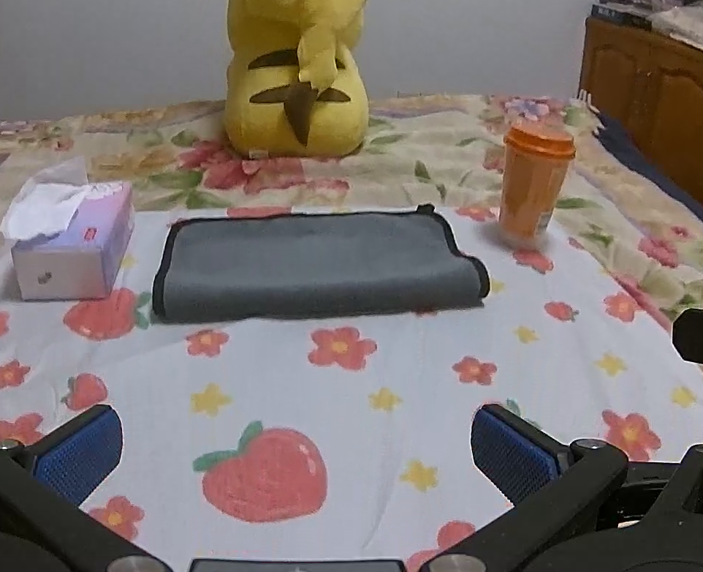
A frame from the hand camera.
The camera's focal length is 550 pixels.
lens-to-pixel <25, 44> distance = 1456 mm
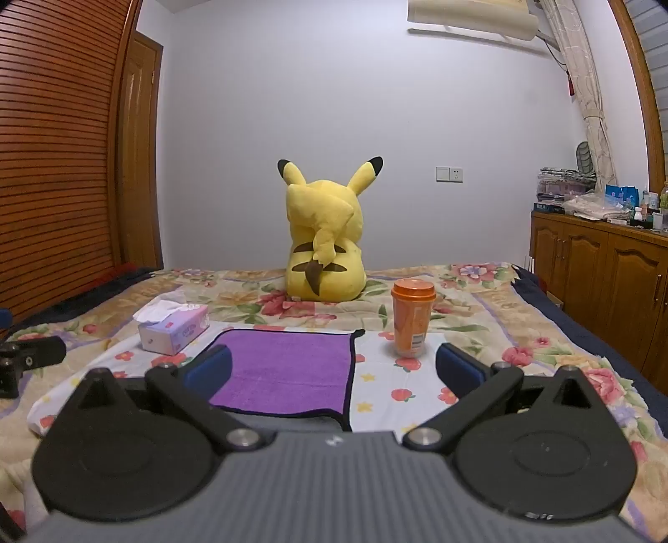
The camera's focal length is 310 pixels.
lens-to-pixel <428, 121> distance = 1667 mm
